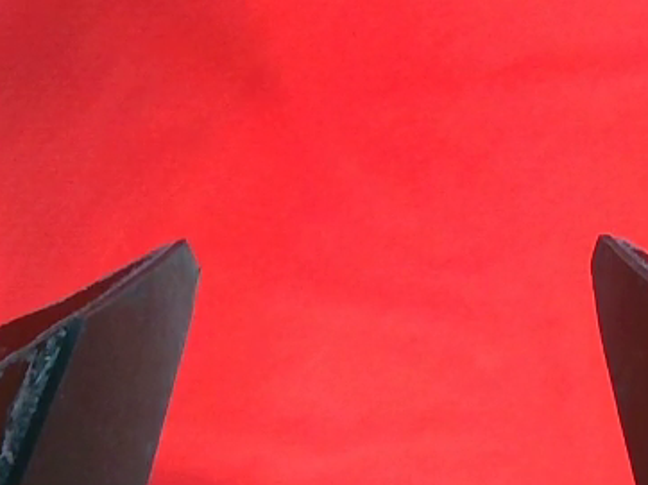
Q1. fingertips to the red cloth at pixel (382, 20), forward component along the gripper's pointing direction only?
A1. About 11.0cm.

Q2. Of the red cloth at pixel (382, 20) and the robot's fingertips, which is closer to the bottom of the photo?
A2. The robot's fingertips.

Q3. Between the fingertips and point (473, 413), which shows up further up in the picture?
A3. The fingertips.

